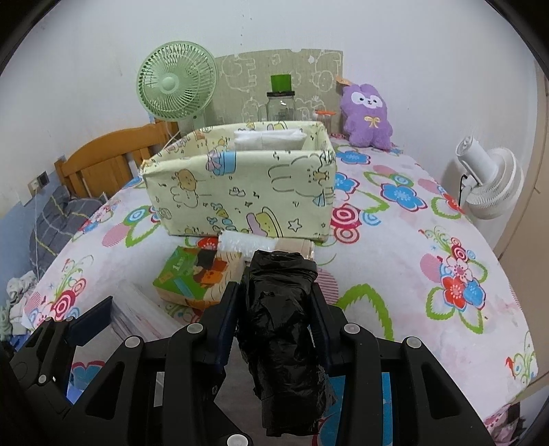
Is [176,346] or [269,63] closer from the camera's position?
[176,346]

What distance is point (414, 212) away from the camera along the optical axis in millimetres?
250

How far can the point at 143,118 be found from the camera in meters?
0.602

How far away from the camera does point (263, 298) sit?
0.097 m

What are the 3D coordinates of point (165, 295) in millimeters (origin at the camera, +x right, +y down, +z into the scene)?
(-93, 52, 162)

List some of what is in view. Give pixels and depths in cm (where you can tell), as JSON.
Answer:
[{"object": "purple plush toy", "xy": [367, 116], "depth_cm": 44.2}, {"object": "open cartoon-print fabric box", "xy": [240, 191], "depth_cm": 19.0}, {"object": "crumpled black plastic bag", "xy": [278, 325], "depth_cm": 8.3}, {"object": "white fan", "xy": [490, 185]}, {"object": "green fan", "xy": [175, 82], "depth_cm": 34.4}, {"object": "green-lidded glass jar", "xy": [281, 102]}]

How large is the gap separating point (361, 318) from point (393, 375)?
9.2cm

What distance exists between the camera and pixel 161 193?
195 millimetres

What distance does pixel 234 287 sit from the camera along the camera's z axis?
0.109 metres

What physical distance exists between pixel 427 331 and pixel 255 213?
192mm

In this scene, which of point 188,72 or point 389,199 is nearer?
point 389,199

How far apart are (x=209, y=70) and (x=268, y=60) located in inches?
9.26

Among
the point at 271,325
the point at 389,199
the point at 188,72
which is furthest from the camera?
the point at 188,72

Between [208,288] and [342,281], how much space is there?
116 millimetres

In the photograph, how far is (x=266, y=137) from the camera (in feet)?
0.742

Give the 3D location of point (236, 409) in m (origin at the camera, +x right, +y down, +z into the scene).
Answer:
(-0.024, 0.114, 0.103)

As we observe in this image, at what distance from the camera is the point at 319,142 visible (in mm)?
219

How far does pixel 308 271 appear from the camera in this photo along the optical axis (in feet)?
0.388
